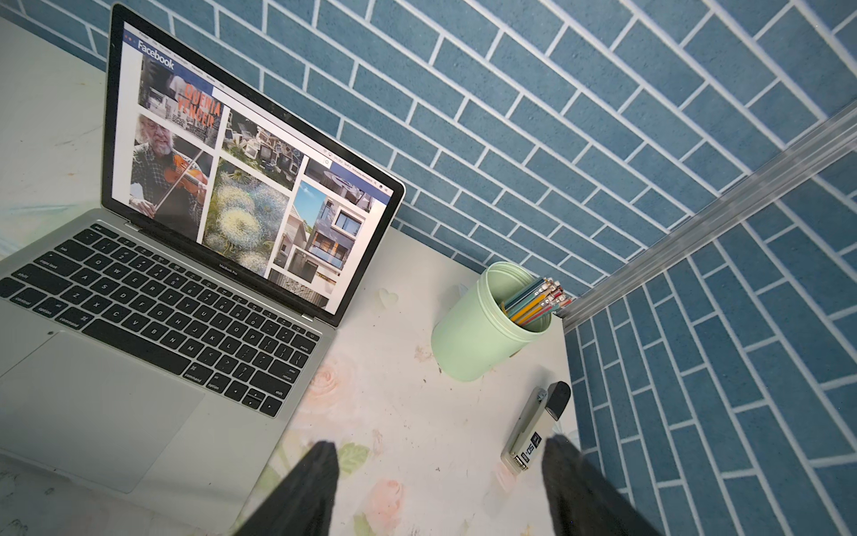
Q1. Robot, how far are your fingertips from the laptop near 106,408, in cm? Digits only.
A1. 35.4

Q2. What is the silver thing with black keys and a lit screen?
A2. A laptop

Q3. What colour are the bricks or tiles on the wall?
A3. They are blue with pale lines between them.

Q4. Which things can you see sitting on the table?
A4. A laptop, a cup of pencils and a stapler

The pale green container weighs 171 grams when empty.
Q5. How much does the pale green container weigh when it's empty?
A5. It weighs 171 grams when empty.

